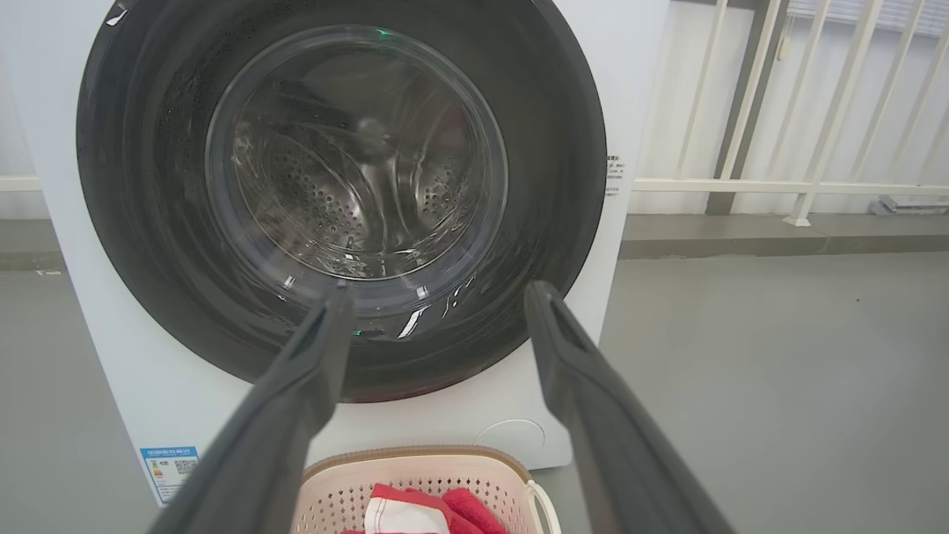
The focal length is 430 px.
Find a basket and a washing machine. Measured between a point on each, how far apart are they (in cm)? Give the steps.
Basket: pixel (433, 469), depth ≈ 50.9 cm
Washing machine: pixel (441, 64), depth ≈ 38.5 cm
Difference across the image ≈ 43.1 cm
Depth difference = 50.9 − 38.5 = 12.4 cm
Straight-line distance = √(difference across the image² + depth difference²) = √(43.1² + 12.4²) = 44.8 cm
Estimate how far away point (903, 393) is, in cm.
88.8
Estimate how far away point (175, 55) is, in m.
0.343
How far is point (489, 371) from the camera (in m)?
0.503
